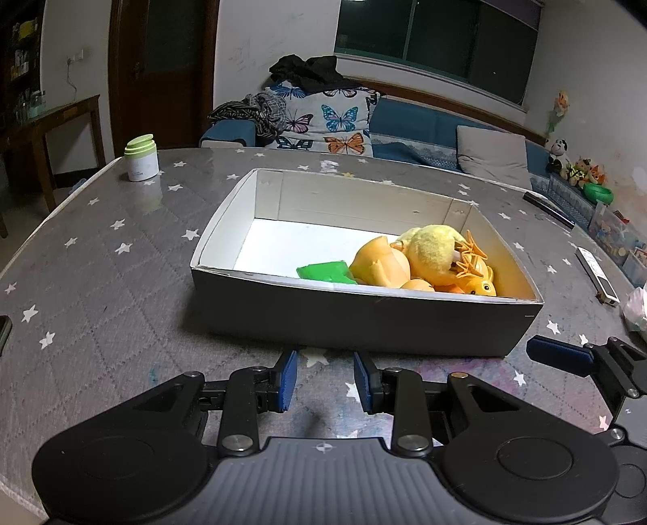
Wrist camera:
The box at 364,318 is it farther from camera than the spot at pixel 511,69?
no
What distance separates the toys at 428,263 from the camera? [centimetres]
24.8 centimetres
Camera distance of the spot at pixel 265,46? [centimetres]
146.9 centimetres
checking depth order, the spot at pixel 235,255 or the spot at pixel 270,115 nearer the camera?
the spot at pixel 235,255
How far is it from the spot at pixel 235,255 over to the spot at pixel 419,232? [centimetres]
18.0 centimetres
Which is the more distant of the spot at pixel 419,232 and the spot at pixel 555,276?
the spot at pixel 555,276
